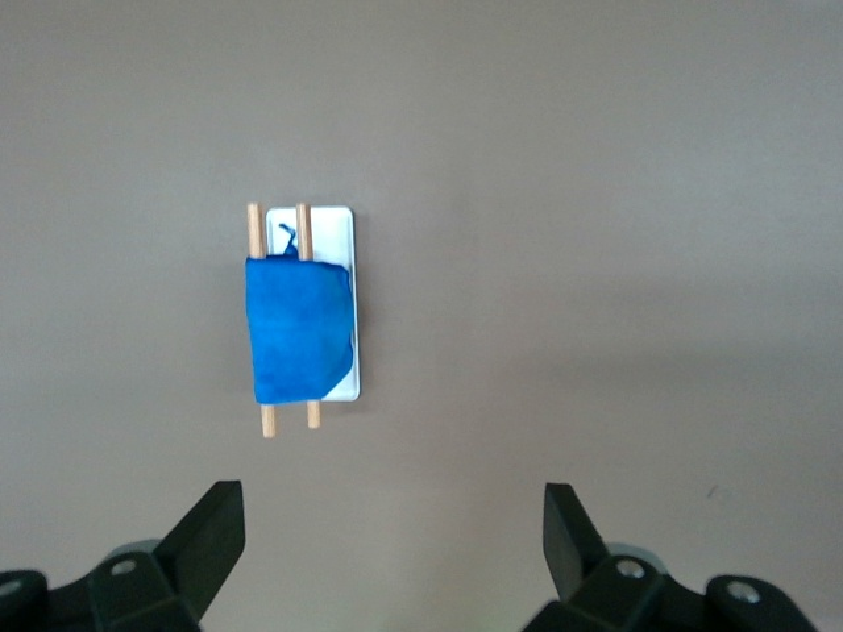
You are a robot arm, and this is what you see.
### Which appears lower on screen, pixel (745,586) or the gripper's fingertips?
Pixel (745,586).

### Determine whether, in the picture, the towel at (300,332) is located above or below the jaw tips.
Above.

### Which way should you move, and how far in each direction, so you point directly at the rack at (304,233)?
11.5 cm to the left; 12.1 cm up.

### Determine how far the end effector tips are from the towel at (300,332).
Approx. 38.2 cm.

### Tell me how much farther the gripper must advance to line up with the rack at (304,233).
Approx. 37.3 cm.

